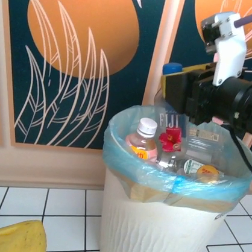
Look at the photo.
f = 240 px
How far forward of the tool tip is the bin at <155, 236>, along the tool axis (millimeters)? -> Approx. 203 millimeters.
